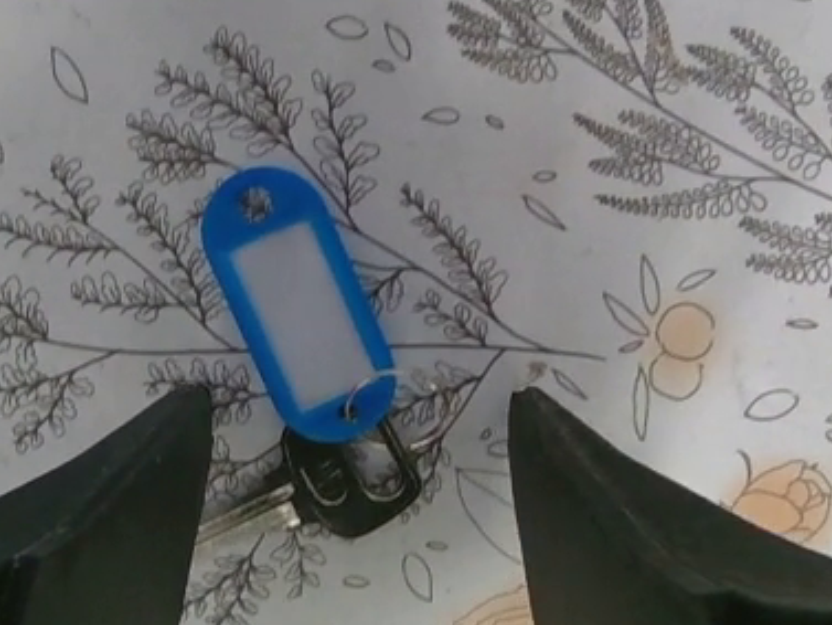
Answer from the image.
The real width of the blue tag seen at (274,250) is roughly 21 millimetres.
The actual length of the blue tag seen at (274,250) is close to 48 millimetres.
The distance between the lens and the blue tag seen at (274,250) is 144 millimetres.
